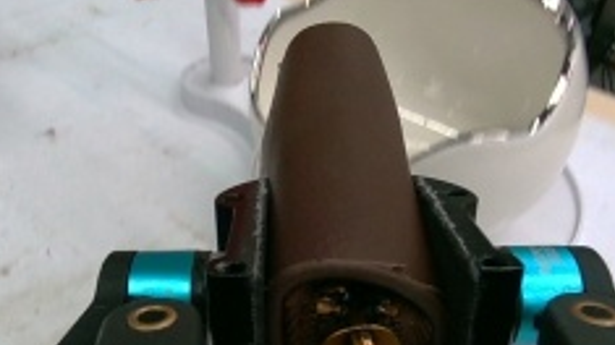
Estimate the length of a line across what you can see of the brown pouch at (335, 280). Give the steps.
Actual size ≈ 2.4 cm
Edges: (267, 278), (432, 285)
Apparent size = sqrt((432 - 267)^2 + (285 - 278)^2) = 165 px
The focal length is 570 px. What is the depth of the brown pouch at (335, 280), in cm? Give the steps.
Distance from the camera = focal length * actual size / apparent size = 570 * 2.4 / 165 = 8.3 cm
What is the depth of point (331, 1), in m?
0.262
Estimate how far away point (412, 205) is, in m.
0.100
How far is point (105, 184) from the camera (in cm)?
30.5
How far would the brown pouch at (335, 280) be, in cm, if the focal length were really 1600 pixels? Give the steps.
Distance from the camera = focal length * actual size / apparent size = 1600 * 2.4 / 165 = 23.3 cm
